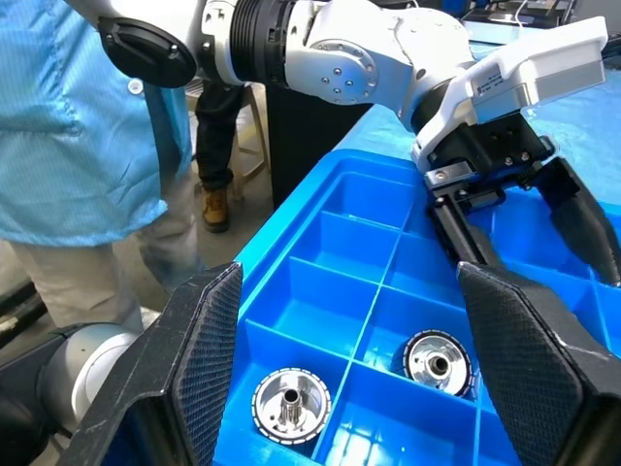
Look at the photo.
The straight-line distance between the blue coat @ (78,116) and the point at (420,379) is 44.6 centimetres.
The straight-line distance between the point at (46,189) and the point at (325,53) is 41.0 centimetres.
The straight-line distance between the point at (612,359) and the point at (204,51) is 27.3 centimetres.
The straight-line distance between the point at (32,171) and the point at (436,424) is 49.9 centimetres.
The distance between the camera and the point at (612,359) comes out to 6.1 centimetres.
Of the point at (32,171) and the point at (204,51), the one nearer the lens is the point at (204,51).
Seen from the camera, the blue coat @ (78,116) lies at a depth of 42.8 centimetres.
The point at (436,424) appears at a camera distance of 18.4 centimetres.
